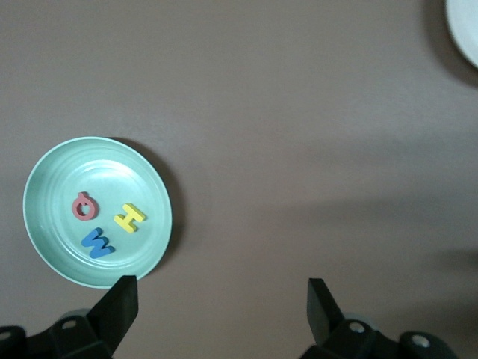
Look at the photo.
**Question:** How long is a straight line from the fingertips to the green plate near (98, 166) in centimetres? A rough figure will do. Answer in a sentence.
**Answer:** That's about 29 cm.

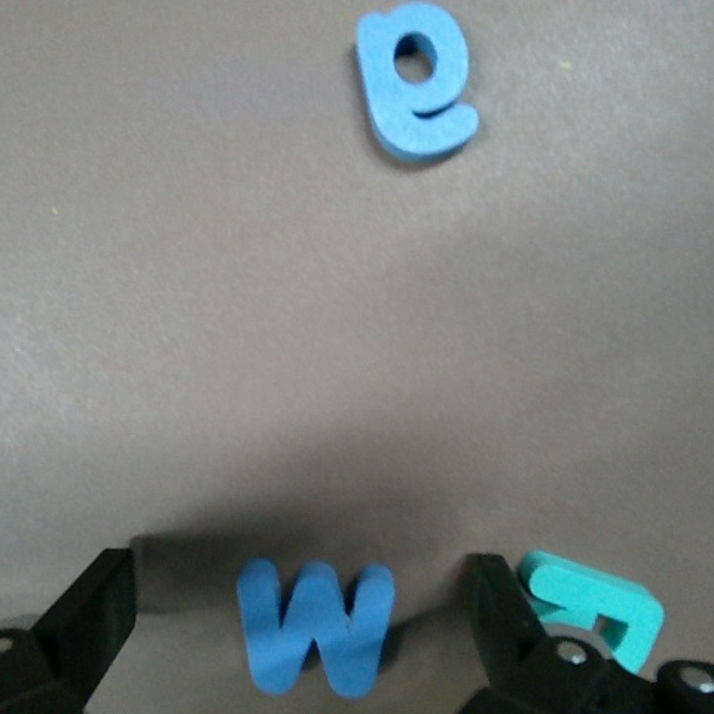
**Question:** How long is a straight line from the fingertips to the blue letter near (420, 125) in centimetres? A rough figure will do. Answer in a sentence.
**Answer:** That's about 12 cm.

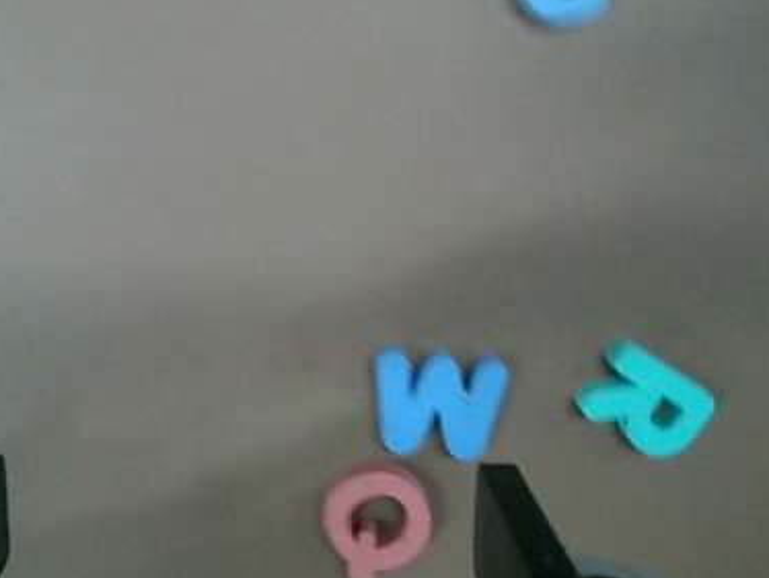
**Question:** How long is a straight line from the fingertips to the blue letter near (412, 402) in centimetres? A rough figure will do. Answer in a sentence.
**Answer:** That's about 9 cm.

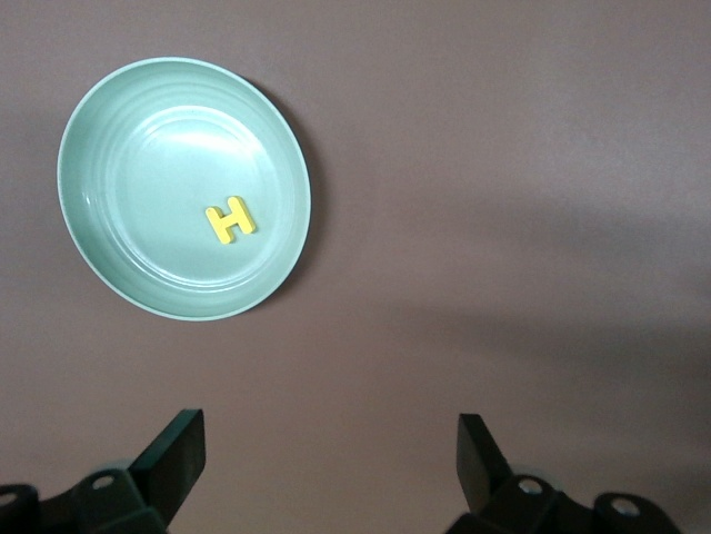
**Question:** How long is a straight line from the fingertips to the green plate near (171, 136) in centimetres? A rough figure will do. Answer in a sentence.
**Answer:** That's about 28 cm.

